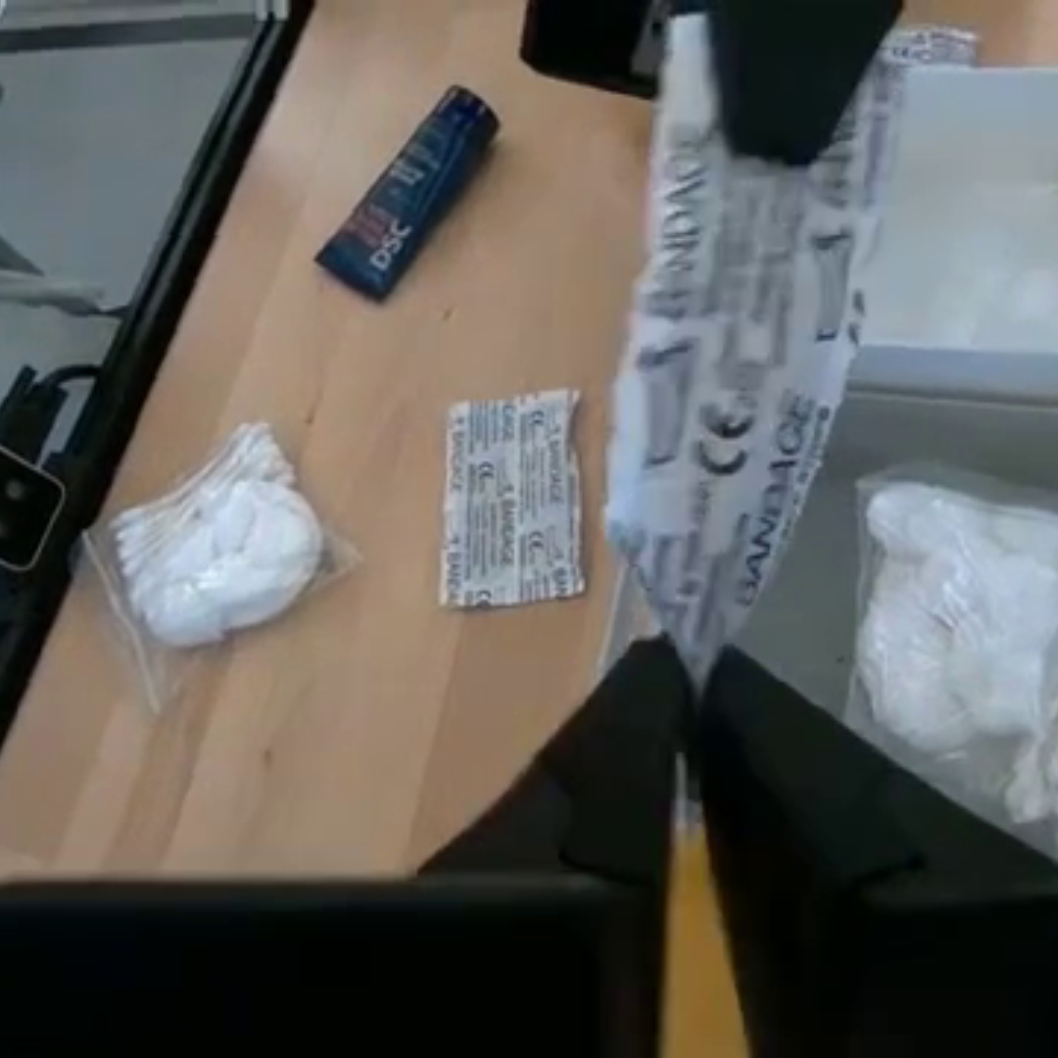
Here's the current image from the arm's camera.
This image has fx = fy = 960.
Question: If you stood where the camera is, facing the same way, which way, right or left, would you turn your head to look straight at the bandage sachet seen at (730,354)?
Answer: right

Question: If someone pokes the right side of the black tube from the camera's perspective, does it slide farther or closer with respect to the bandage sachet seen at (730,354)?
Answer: farther

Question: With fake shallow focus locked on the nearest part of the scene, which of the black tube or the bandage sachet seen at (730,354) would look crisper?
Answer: the bandage sachet

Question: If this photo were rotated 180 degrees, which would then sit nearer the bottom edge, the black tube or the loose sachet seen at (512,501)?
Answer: the black tube

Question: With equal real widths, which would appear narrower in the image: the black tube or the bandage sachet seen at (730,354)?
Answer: the black tube

